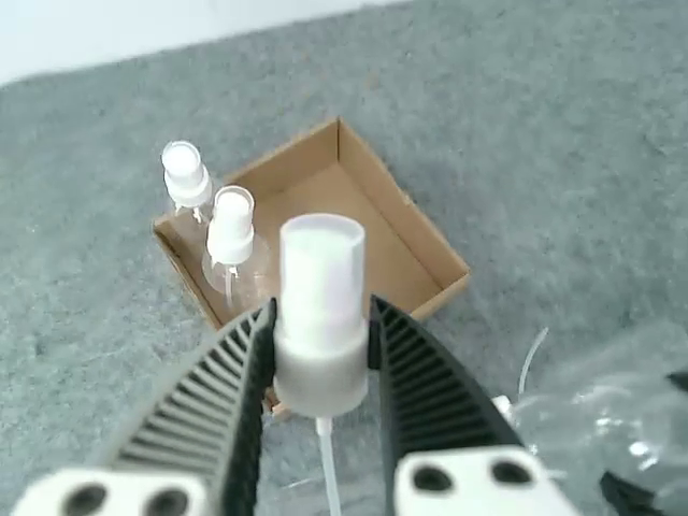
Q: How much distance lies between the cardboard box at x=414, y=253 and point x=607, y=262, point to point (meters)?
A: Approximately 0.17 meters.
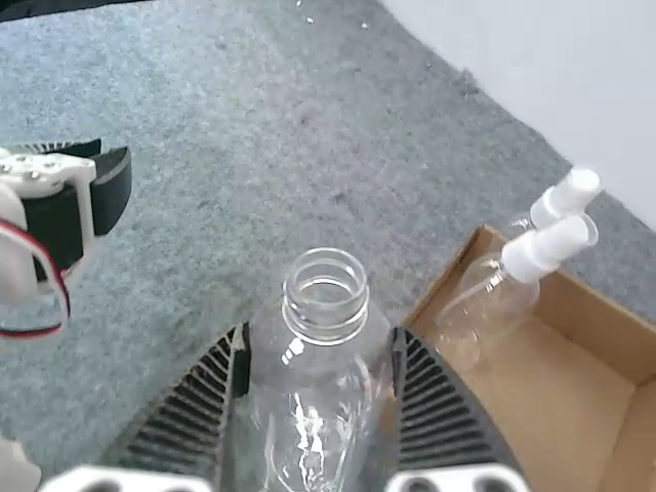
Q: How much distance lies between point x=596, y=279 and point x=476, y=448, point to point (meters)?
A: Approximately 0.38 meters.
